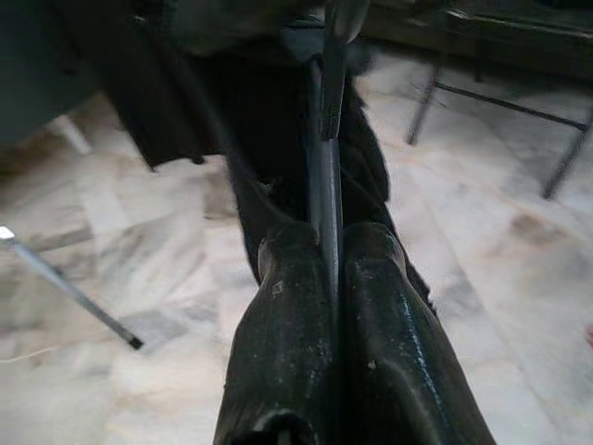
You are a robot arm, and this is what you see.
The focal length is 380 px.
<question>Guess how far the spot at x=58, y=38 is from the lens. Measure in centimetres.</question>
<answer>84.0 centimetres.</answer>
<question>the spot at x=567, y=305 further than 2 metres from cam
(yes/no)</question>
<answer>No.</answer>
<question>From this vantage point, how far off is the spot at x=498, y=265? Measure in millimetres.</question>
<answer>905 millimetres.</answer>
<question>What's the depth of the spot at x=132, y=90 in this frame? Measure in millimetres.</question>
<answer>925 millimetres.</answer>
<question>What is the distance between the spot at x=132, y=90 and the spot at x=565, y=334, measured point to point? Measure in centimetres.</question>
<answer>113.6 centimetres.</answer>
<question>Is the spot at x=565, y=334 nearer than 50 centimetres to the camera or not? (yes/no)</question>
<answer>No.</answer>
